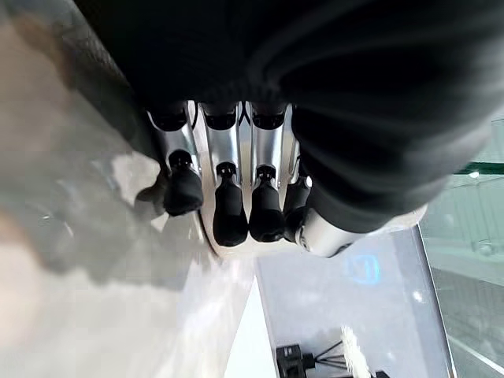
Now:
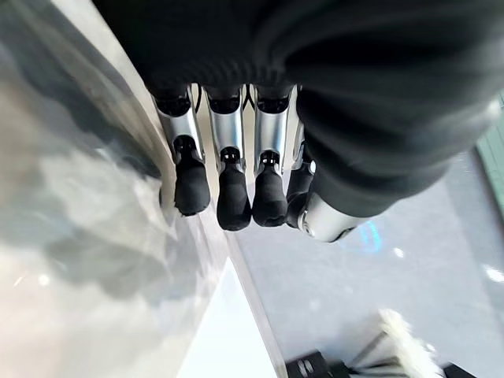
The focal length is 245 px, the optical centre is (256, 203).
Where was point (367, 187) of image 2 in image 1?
on the gripper
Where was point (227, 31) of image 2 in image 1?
on the gripper
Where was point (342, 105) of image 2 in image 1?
on the gripper
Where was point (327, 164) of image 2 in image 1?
on the gripper
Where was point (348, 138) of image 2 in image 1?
on the gripper
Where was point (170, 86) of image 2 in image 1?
on the gripper
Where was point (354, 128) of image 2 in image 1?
on the gripper
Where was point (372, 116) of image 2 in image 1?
on the gripper
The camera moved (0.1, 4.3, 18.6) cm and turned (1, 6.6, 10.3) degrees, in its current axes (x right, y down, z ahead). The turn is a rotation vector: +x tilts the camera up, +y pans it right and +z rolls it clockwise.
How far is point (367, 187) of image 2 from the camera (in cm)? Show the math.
Match in image 1: it moves with the camera, so can't triangulate
Depth by eye ~ 6.4 cm
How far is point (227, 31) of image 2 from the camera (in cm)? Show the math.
Match in image 1: it moves with the camera, so can't triangulate
Depth by eye ~ 4.2 cm
